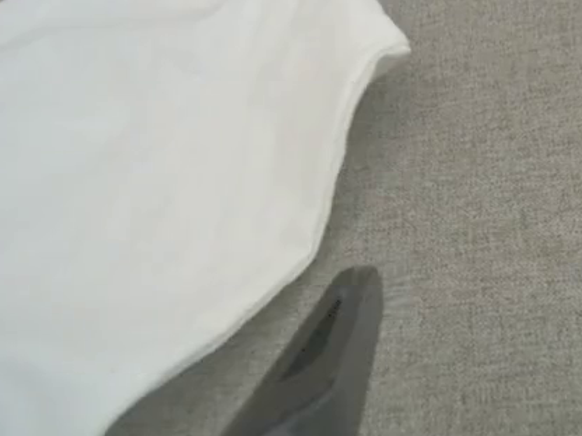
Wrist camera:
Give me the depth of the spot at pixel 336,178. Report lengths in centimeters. 18.2 cm
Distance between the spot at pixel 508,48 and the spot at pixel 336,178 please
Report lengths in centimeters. 6.7 cm
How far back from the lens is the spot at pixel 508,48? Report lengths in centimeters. 19.7 cm
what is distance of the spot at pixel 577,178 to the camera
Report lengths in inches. 6.3 in
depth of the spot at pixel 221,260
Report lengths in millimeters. 188 mm
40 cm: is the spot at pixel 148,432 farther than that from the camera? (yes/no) No
